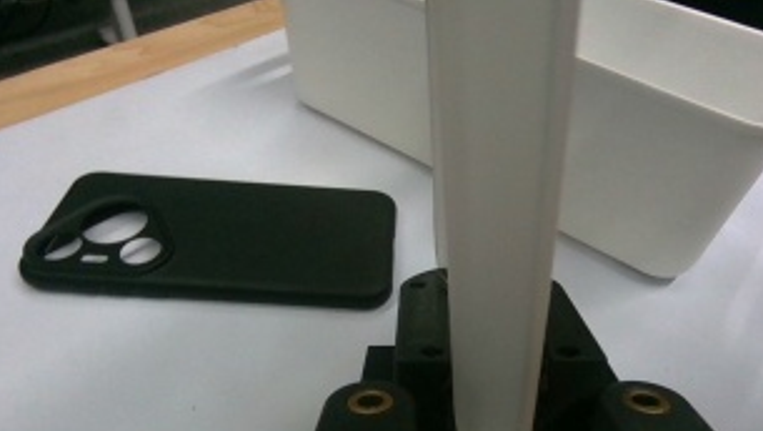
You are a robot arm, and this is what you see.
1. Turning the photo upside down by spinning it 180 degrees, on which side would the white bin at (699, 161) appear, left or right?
left
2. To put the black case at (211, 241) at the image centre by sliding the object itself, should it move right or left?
right
